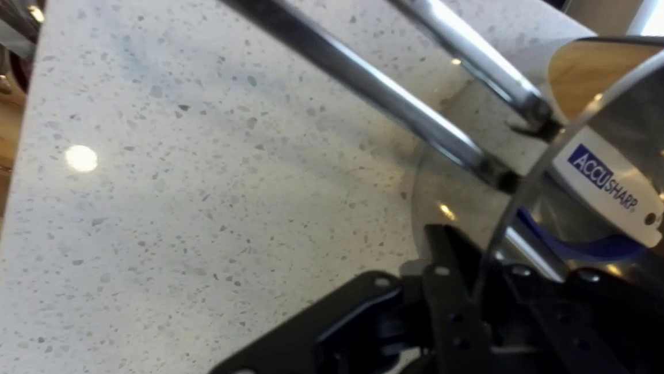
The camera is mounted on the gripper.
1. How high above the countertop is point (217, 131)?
0.000 metres
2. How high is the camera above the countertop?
0.203 metres
